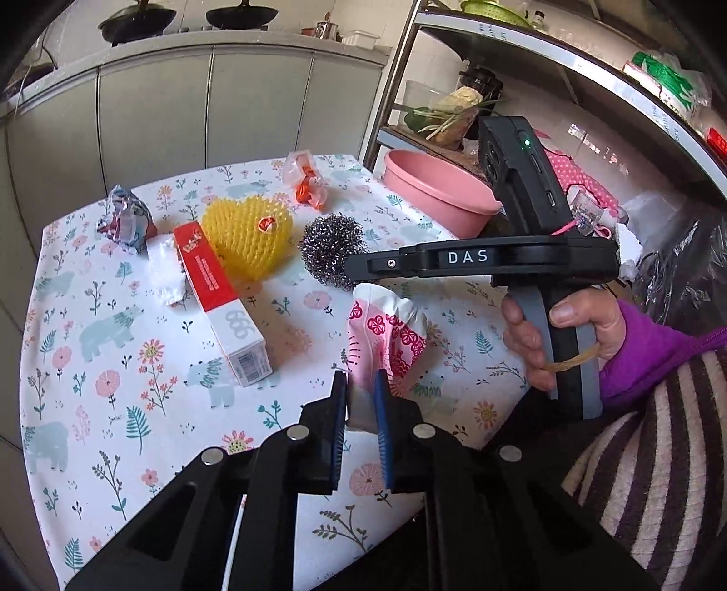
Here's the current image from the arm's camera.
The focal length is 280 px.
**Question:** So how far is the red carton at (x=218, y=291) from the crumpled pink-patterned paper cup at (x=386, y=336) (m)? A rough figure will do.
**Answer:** 0.11 m

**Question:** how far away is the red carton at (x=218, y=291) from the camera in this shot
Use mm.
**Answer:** 157 mm

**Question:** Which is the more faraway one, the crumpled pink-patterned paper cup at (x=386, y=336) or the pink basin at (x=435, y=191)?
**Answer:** The pink basin

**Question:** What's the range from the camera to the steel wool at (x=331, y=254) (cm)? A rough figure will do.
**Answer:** 21 cm

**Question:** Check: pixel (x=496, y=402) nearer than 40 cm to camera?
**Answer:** Yep

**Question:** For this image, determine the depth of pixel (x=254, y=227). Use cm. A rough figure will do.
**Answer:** 22 cm

